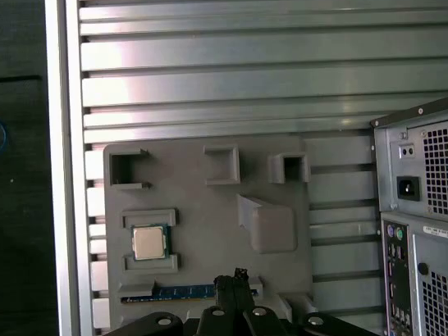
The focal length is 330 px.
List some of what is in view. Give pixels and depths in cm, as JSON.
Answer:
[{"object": "cpu", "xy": [148, 243], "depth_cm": 33.2}, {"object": "memory stick", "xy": [180, 291], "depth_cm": 33.6}]

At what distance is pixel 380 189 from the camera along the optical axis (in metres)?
0.361

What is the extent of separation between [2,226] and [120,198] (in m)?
1.101

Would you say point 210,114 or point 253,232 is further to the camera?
point 210,114

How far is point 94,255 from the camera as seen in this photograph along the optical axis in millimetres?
351

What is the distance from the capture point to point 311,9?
0.369m

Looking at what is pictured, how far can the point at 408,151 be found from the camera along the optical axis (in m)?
0.331

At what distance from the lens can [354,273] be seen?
14.64 inches

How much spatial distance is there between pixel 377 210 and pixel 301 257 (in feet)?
0.333

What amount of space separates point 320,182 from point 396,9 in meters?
0.221

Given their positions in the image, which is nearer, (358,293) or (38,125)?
(358,293)

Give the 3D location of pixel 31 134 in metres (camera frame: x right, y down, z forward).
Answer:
(-0.721, -0.124, 1.182)

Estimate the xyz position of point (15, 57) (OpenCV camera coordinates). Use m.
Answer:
(-0.791, -0.421, 1.184)

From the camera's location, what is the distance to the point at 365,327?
371mm

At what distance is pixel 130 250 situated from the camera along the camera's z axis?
342 mm

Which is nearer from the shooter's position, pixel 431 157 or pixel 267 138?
pixel 431 157

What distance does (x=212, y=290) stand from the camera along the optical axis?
335mm

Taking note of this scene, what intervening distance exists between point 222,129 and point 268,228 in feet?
0.558
